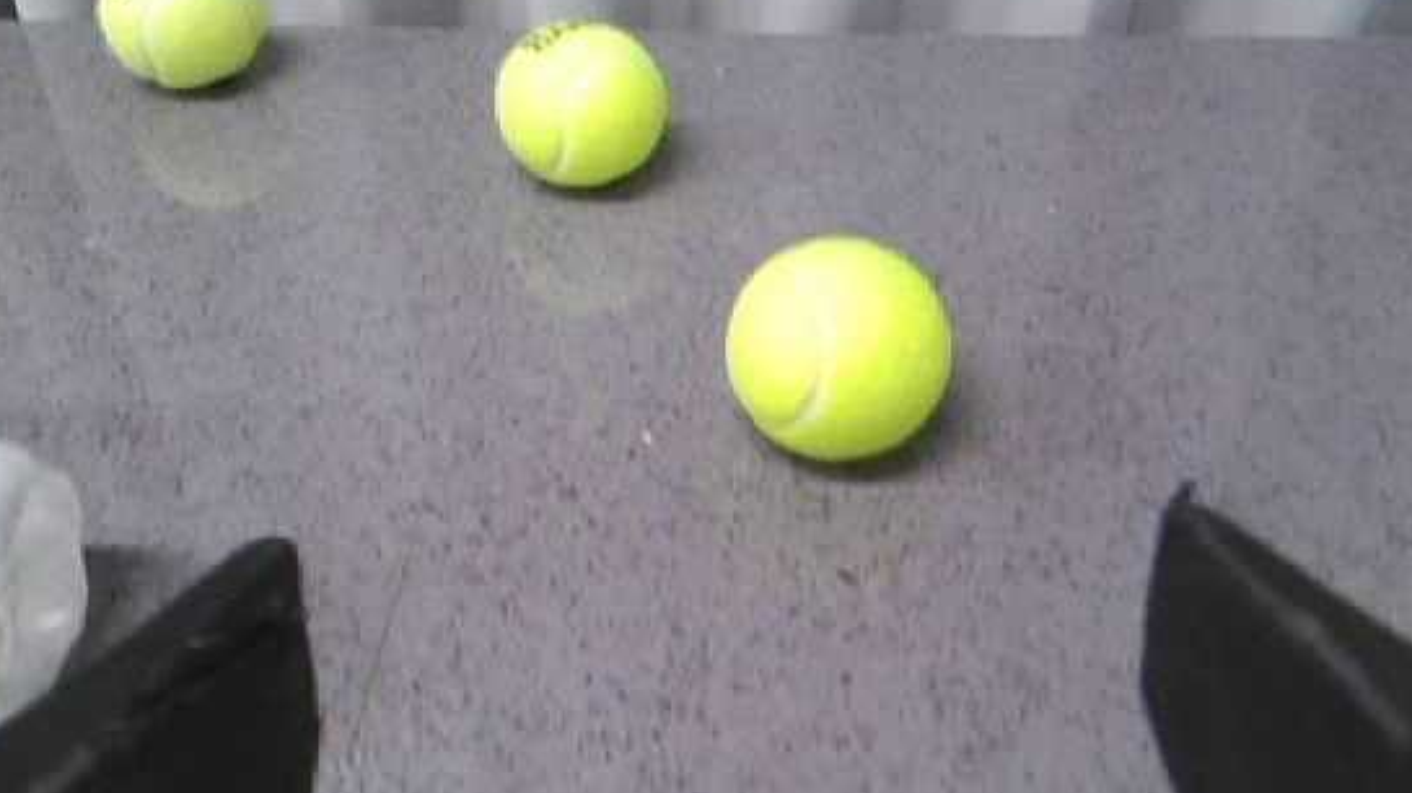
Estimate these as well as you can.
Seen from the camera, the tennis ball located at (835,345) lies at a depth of 14.0 in.
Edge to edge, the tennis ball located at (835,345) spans 2.6 in.
